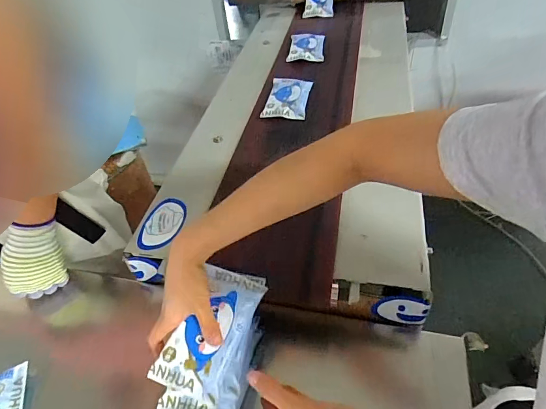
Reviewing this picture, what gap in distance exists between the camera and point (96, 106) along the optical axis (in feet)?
4.714

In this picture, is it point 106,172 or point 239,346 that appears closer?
point 239,346

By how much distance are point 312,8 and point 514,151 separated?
1003mm

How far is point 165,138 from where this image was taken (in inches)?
64.36

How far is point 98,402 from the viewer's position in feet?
3.103

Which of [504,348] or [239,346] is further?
[504,348]

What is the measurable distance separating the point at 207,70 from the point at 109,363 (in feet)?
3.396

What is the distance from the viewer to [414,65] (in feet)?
4.098

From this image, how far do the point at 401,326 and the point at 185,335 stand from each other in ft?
0.948

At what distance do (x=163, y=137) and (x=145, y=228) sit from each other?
1.153m

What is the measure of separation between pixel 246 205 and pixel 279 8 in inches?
39.27

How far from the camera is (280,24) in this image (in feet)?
3.853

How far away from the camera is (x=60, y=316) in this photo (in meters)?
0.616

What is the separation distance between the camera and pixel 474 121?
0.908ft

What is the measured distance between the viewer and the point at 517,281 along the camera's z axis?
3.776 feet

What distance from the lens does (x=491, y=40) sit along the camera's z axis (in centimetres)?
125.1

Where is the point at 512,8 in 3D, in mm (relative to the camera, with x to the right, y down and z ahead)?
(767, -628, 1195)

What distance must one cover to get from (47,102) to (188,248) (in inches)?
53.79

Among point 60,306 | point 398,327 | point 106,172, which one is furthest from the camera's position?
point 106,172

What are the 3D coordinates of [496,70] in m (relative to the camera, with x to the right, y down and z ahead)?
(0.796, -0.477, 1.331)

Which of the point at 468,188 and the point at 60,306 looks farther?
the point at 60,306

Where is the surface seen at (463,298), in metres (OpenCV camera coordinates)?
(0.595, 0.294, 1.186)

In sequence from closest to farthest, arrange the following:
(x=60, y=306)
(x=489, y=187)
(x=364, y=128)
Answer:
(x=489, y=187), (x=364, y=128), (x=60, y=306)
